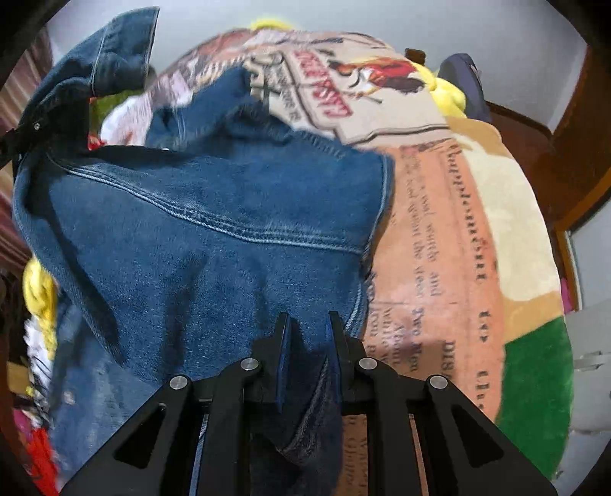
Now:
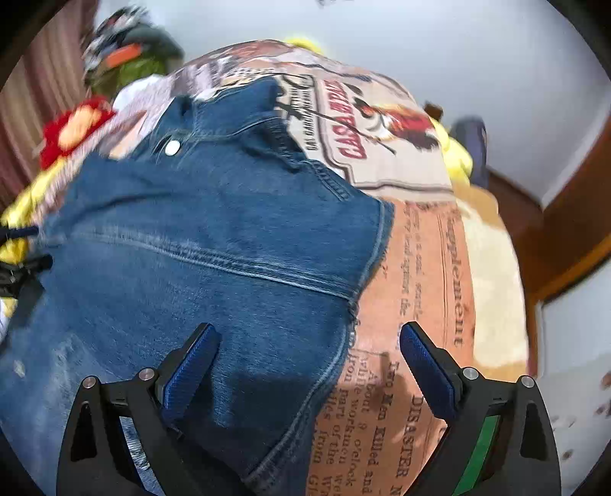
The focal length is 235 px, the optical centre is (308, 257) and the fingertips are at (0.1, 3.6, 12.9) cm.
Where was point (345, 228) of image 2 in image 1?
[345, 185]
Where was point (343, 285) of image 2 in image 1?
[354, 240]
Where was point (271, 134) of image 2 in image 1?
[251, 117]
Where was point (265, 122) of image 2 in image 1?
[243, 109]
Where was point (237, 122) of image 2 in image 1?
[217, 116]
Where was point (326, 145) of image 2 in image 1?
[309, 111]
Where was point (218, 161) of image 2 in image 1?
[209, 155]
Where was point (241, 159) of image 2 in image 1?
[230, 146]
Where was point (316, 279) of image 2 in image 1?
[326, 237]
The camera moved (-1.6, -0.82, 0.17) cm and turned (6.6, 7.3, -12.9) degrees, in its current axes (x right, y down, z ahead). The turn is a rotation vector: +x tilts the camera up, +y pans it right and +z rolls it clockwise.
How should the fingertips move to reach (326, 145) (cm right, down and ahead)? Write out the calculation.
Match in image 1: (309, 111)
Lens distortion: too large to triangulate
Depth ≈ 26.3 cm
Right of the camera ≈ 2.2 cm
Down from the camera ≈ -13.7 cm
From the fingertips = (right, down, depth) - fingertips = (2.2, -13.7, 26.3) - (0.1, 3.6, 12.9) = (2.1, -17.3, 13.4) cm
Between the fingers? no
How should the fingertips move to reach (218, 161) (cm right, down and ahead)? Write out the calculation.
Match in image 1: (209, 155)
Lens distortion: large, but it mostly cancels out here
Without the rotation = (209, 155) rotated by (-6.6, -7.3, 12.9) degrees = (201, 158)
Shift in x = 201 - 218 = -17 px
Pixels from centre = 201 - 308 = -107 px
Depth = (focal length × move right - pixels from centre × move ahead) / shift = (235 × (-1.6) - (-107) × 0.17) / (-17) = (-376 - (-18.19)) / (-17) = -357.81 / (-17) = 21.0 cm
Right of the camera ≈ -9.1 cm
Down from the camera ≈ -9.7 cm
From the fingertips = (right, down, depth) - fingertips = (-9.1, -9.7, 21.0) - (0.1, 3.6, 12.9) = (-9.2, -13.3, 8.1) cm
Between the fingers? no
